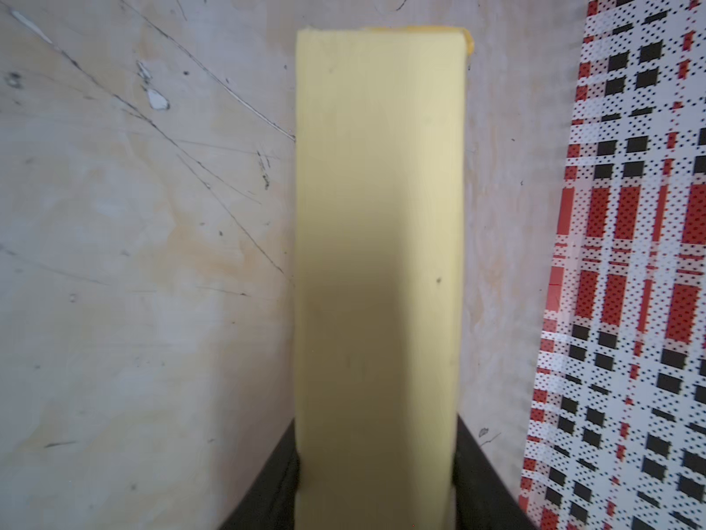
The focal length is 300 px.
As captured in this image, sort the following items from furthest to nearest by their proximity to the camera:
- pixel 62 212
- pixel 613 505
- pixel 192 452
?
pixel 613 505
pixel 192 452
pixel 62 212

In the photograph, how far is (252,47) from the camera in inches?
5.20

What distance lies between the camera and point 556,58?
1.075 ft

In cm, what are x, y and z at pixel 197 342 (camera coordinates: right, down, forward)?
(-6.8, 3.1, 13.6)

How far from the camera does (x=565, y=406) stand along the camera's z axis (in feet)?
1.486

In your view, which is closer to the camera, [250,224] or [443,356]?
[443,356]

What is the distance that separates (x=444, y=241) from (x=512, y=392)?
394 millimetres

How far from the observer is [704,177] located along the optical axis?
329 millimetres

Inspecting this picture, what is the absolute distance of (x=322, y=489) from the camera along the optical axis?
0.068 meters

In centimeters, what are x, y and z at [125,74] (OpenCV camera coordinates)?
(-8.0, -6.3, 10.9)

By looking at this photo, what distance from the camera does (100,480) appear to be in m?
0.122

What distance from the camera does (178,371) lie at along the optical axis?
133 millimetres

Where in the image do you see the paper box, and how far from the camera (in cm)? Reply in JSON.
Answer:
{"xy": [379, 207], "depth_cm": 6.3}

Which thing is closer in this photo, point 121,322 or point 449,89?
point 449,89

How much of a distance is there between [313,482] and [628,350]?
0.511 m

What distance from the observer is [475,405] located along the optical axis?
1.020ft

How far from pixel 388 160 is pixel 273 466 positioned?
0.220 feet
